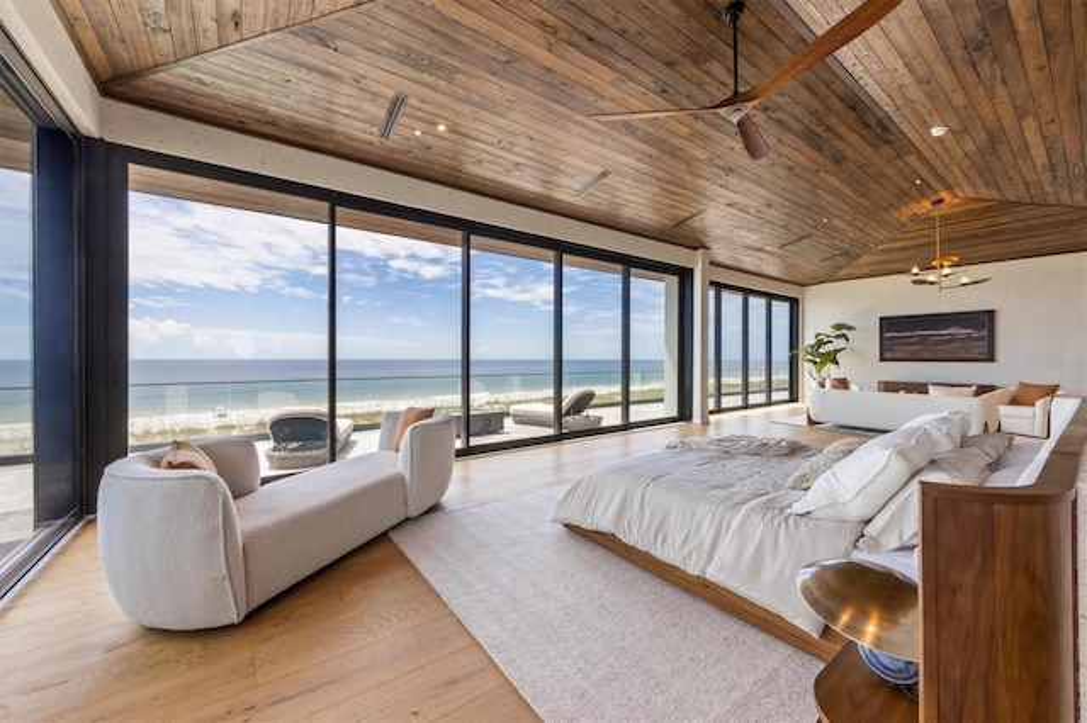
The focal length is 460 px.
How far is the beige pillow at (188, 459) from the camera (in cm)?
214.5
